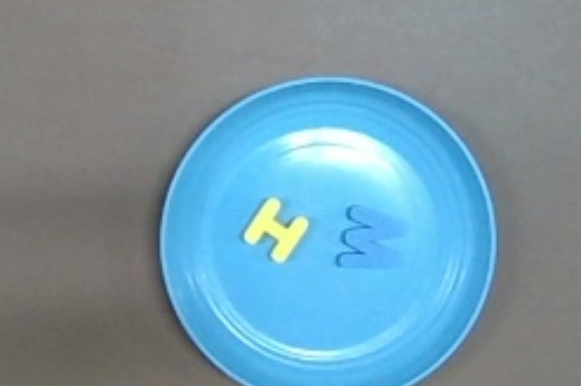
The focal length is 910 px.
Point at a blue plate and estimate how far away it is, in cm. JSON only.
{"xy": [325, 217], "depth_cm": 55.5}
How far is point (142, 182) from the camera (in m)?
0.565
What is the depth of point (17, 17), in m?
0.561
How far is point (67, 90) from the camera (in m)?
0.563
